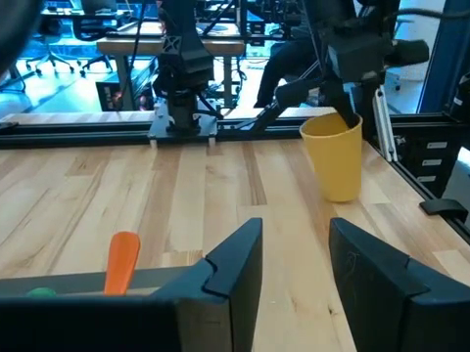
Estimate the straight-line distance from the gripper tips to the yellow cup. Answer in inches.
12.1 in
